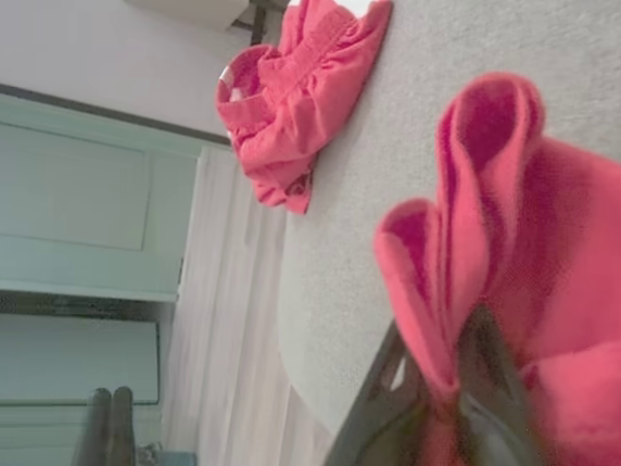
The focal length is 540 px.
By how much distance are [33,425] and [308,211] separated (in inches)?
125.91

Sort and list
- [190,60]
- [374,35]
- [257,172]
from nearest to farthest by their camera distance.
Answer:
[374,35] < [257,172] < [190,60]

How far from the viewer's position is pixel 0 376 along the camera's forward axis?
10.447ft

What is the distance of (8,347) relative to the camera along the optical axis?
327.1 centimetres

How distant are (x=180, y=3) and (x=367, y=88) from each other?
1908 mm

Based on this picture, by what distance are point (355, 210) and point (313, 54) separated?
0.317ft

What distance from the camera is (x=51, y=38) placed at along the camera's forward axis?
208.1 cm

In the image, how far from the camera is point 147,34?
7.073 ft

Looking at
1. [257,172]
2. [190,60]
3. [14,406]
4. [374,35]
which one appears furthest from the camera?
[14,406]

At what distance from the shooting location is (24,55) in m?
2.069

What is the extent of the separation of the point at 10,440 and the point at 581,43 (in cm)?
348.8

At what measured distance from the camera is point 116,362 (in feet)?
11.089

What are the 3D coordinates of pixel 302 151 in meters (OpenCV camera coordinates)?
(-0.004, -0.055, 0.380)

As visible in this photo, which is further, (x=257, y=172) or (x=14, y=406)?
(x=14, y=406)

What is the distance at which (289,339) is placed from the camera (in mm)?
474

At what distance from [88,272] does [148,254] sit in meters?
0.294

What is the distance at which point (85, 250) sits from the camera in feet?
9.959

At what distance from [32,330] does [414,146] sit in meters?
3.508

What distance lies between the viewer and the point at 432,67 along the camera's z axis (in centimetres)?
26.6

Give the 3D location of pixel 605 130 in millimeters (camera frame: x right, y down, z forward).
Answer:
(91, -33, 154)

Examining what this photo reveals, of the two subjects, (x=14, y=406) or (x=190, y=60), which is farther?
(x=14, y=406)

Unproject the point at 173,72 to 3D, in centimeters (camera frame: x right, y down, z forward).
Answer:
(-49.1, -59.1, 220.1)

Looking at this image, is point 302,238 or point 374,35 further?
point 302,238
